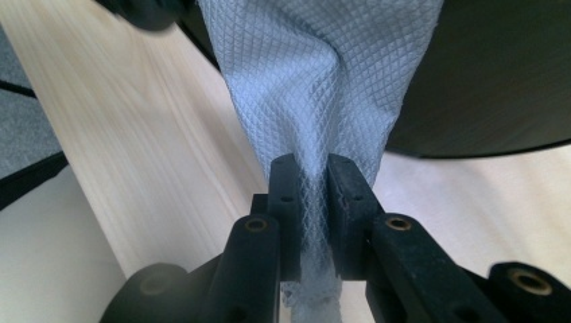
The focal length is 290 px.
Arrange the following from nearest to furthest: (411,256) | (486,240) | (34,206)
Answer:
(411,256) → (486,240) → (34,206)

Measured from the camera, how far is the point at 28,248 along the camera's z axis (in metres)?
0.274

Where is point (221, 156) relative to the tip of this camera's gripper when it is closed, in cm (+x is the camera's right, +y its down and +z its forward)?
(-5.3, -1.0, 9.2)

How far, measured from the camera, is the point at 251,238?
0.205 feet

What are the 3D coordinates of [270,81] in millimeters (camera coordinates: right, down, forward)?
(-5, -27, 99)

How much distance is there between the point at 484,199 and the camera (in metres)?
0.194

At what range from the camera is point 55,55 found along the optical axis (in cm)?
21.7

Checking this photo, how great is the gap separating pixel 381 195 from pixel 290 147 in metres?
0.122

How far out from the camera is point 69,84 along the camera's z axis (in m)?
0.213

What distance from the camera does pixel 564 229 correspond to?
190 mm

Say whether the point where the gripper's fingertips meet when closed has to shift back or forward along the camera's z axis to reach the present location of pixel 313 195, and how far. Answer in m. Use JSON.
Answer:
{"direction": "back", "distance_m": 0.023}

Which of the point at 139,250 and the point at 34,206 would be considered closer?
the point at 139,250

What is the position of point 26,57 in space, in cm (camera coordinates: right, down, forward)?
(-19.3, -7.8, 21.7)

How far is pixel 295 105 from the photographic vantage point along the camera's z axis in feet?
0.302

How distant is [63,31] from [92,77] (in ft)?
0.146

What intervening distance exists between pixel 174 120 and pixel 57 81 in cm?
9.4

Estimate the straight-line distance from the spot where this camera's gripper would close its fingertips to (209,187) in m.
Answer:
0.108

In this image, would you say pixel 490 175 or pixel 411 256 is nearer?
pixel 411 256

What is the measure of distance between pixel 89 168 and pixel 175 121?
2.70 inches

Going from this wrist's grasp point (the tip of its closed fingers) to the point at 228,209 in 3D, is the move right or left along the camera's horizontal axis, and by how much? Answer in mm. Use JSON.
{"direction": "left", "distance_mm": 47}

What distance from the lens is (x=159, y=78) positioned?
0.213m

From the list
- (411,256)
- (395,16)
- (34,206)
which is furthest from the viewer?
(34,206)

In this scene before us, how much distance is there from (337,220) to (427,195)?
0.142 m

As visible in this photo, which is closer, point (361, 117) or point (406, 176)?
point (361, 117)

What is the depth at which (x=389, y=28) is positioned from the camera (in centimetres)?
8.8

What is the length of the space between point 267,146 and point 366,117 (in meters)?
0.035

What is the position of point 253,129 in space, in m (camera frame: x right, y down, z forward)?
(-0.011, -0.011, 0.101)
